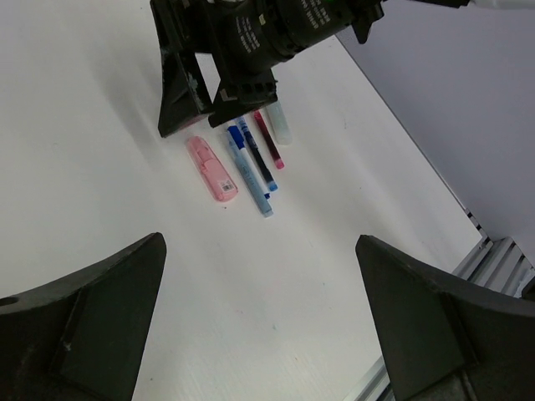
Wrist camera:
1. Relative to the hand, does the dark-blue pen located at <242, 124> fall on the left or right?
I'm going with left.
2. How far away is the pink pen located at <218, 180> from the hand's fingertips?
That's about 9.1 inches.
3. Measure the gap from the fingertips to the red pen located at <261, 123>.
12.6 inches.
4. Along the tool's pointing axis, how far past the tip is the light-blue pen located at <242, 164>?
8.2 inches from the fingertips.
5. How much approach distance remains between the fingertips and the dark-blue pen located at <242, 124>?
Roughly 10.7 inches.
